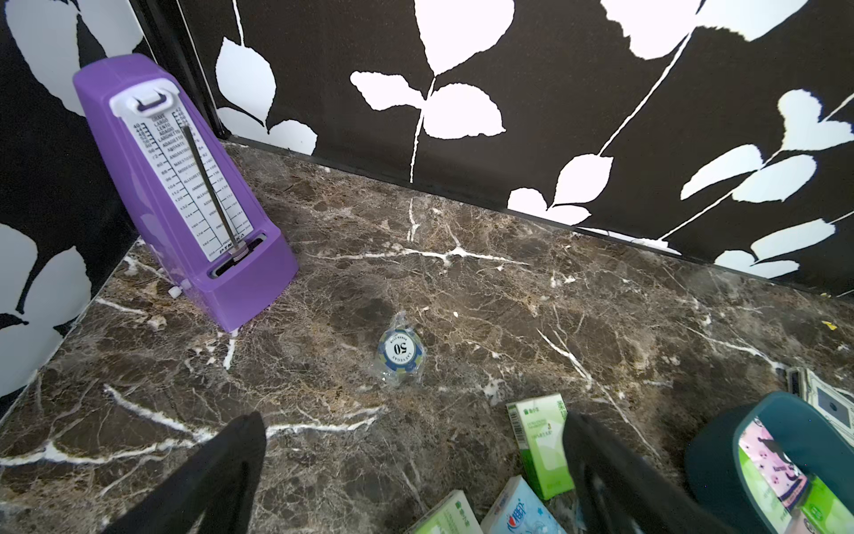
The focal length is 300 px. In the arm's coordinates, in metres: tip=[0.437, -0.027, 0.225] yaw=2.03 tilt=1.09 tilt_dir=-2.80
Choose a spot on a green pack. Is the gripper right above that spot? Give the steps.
Green pack: pixel (538, 416)
Where the gripper would land: (367, 462)
Error right in the picture ≈ 0.156 m
Error up in the picture ≈ 0.034 m
Picture right, in the arm's axes = (cos(yaw), sin(yaw)) = (cos(2.03), sin(2.03)) = (-0.443, 0.896)
Picture up, in the arm's axes = (-sin(yaw), cos(yaw)) = (-0.896, -0.443)
Move = error right · picture right + error up · picture up = 0.156 · (-0.443, 0.896) + 0.034 · (-0.896, -0.443) = (-0.100, 0.125) m
New position = tip + move = (0.437, -0.027) + (-0.100, 0.125) = (0.337, 0.098) m
Length of the move = √((-0.100)² + 0.125²) = 0.160 m
Lined up (within 0.02 m)? 0.160 ≥ 0.02, so no
